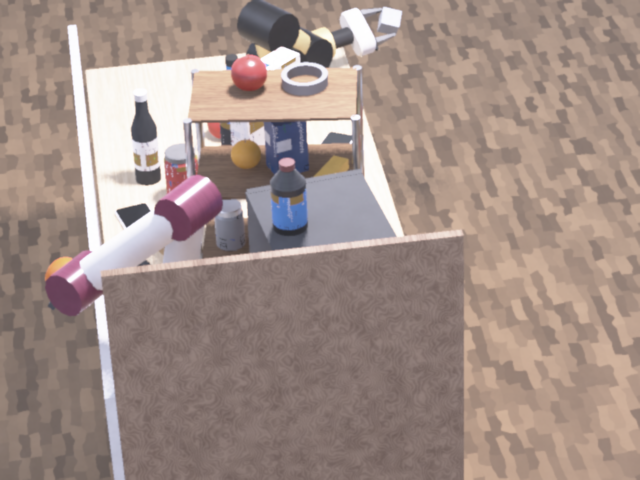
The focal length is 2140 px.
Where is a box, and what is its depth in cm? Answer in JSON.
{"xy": [286, 144], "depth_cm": 450.8}
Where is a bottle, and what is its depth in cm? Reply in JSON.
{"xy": [145, 142], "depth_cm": 484.5}
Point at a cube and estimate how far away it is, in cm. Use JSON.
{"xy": [389, 21], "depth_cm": 529.2}
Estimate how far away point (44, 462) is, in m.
5.07
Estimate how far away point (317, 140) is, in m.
5.05
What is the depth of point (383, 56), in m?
6.63
